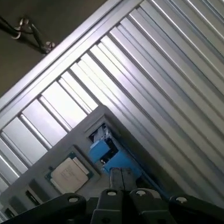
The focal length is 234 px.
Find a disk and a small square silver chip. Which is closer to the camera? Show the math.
Disk: at (104, 151), depth ≈ 17.8 cm
Small square silver chip: at (69, 171), depth ≈ 31.6 cm
Depths: 17.8 < 31.6
Closer to the camera: disk
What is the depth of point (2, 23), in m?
0.425
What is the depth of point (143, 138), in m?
0.339
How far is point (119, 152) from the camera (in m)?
0.182
